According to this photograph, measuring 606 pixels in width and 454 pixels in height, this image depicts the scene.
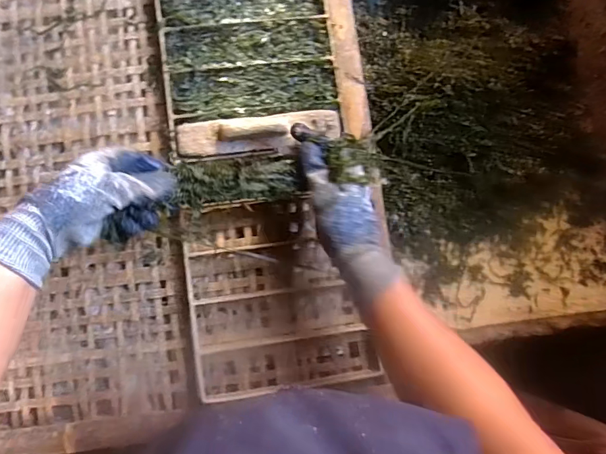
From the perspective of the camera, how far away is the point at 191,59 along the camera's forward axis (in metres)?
0.55

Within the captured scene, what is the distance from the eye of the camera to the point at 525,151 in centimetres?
73.5

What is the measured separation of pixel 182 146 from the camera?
54.2 centimetres

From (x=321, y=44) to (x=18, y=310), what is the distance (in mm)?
472

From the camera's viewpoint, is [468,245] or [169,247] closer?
[169,247]

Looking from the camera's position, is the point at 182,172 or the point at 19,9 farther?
the point at 19,9

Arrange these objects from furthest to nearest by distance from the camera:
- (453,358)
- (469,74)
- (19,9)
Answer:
(469,74)
(19,9)
(453,358)

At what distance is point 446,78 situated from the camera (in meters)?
0.69

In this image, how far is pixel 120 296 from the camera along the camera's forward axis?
22.24 inches

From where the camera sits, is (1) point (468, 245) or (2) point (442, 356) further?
(1) point (468, 245)

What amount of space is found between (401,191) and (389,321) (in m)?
0.33

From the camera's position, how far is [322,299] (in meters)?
0.61

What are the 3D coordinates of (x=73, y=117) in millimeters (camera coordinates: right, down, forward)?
(-313, -149, 559)

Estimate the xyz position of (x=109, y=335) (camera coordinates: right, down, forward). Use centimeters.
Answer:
(-25.4, 14.1, 56.7)

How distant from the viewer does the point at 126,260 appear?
56.2cm

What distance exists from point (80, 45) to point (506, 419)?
0.65 metres

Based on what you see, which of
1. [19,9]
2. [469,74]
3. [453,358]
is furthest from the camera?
[469,74]

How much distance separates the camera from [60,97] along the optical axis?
1.835 ft

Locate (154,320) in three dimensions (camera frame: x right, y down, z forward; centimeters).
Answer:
(-19.5, 12.0, 57.1)

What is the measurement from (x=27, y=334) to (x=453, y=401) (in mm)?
508

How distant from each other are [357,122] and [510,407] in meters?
0.36

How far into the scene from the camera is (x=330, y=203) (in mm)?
457

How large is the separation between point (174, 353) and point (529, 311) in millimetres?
512
